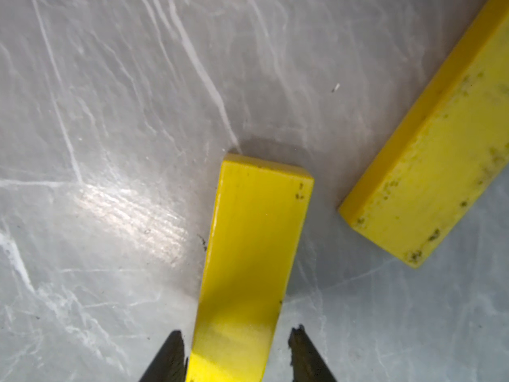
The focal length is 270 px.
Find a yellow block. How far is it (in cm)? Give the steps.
Position in the image: (253, 257)
Endpoints: (203, 272), (286, 287)
Apparent span = √((286 - 203)² + (287 - 272)²) = 84 px
True span ≈ 2.9 cm
Distance from the camera = focal length × true span / apparent span = 270 × 2.9 / 84 = 9.3 cm
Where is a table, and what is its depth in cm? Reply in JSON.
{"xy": [28, 207], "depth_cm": 10.4}
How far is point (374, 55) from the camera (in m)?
0.088
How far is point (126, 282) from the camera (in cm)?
11.2
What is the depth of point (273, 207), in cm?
8.6
